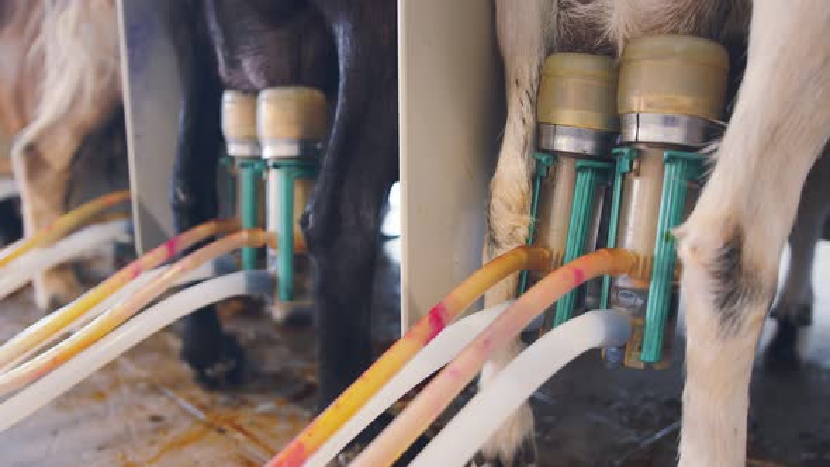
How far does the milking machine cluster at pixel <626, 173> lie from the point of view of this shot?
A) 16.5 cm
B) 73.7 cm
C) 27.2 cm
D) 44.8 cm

D

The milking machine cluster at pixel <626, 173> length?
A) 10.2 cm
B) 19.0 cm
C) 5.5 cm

B

